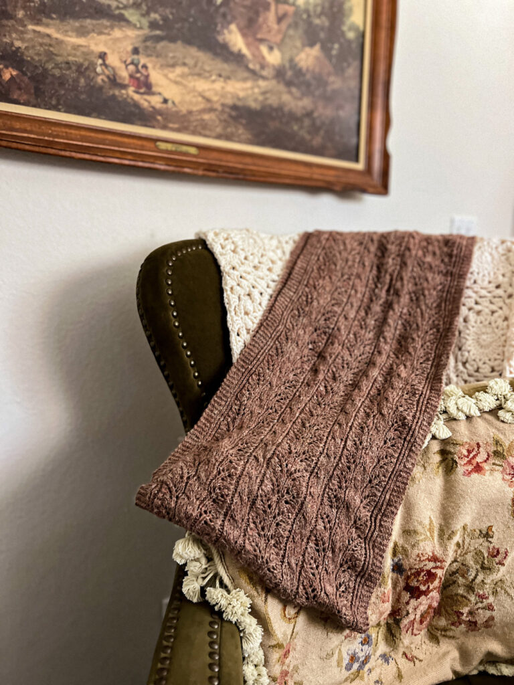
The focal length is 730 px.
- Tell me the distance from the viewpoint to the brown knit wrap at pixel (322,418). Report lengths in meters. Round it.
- ~1.00 meters
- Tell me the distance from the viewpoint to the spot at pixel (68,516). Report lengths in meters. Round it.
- ~1.23 meters
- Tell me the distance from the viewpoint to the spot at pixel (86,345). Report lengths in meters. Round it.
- ~1.23 meters
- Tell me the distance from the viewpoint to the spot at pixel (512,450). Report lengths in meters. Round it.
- ~0.97 meters
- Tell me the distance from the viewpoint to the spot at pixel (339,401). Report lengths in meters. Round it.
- ~1.03 meters
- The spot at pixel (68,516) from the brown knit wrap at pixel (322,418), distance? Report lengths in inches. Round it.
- ~20 inches
